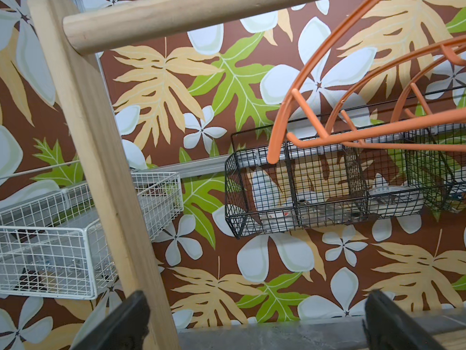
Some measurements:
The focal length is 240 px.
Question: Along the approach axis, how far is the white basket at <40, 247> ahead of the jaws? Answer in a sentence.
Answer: The along-axis distance from the fingertips to the white basket at <40, 247> works out to 16.3 cm.

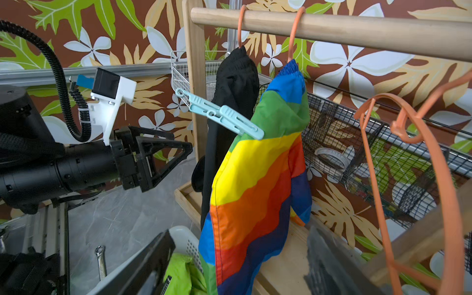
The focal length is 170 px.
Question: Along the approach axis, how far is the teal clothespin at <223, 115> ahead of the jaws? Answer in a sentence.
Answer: The along-axis distance from the fingertips to the teal clothespin at <223, 115> works out to 12.5 cm.

